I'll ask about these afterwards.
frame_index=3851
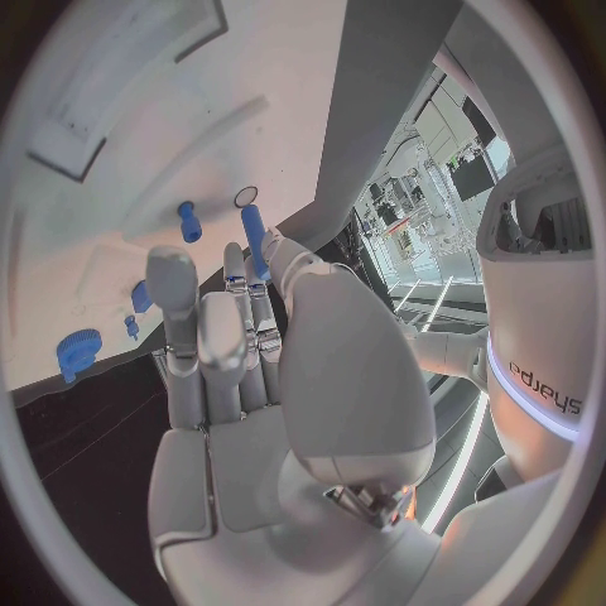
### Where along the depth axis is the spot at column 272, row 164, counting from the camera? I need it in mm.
124 mm.

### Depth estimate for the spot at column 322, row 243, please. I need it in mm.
594 mm.

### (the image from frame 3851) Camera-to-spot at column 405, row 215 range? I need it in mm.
2780 mm.

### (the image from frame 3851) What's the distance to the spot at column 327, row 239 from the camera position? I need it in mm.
580 mm.

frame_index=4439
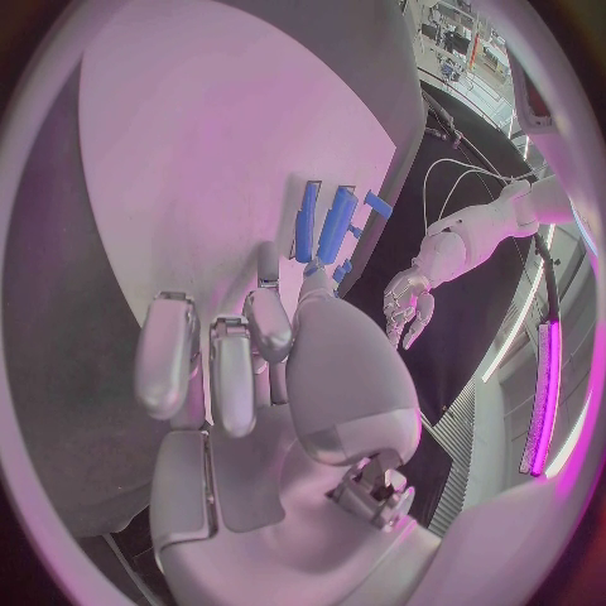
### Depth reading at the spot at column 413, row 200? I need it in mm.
556 mm.

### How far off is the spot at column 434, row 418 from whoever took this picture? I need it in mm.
869 mm.

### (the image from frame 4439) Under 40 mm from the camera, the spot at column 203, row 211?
No.

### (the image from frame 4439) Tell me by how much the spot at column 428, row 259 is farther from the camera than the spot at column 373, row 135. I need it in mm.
171 mm.

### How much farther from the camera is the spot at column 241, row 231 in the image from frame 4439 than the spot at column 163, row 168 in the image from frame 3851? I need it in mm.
37 mm.

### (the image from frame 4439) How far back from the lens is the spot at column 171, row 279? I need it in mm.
75 mm.

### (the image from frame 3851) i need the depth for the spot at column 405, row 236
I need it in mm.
2952 mm.

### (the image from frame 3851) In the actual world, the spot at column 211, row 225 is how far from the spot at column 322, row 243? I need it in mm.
502 mm.

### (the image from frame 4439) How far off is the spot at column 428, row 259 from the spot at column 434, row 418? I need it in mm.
1132 mm.

